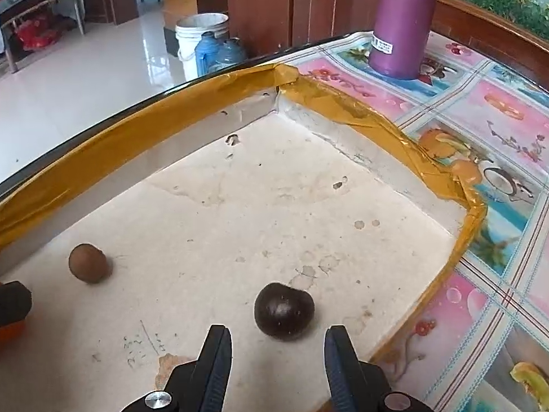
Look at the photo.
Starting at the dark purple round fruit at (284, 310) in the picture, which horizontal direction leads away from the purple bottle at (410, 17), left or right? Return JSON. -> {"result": "left"}
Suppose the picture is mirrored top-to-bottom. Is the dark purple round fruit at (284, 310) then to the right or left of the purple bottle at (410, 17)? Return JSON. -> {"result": "left"}
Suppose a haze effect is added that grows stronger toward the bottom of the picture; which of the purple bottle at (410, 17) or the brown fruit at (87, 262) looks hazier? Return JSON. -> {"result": "the brown fruit"}
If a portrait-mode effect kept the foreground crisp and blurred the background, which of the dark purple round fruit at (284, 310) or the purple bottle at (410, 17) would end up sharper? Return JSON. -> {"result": "the dark purple round fruit"}
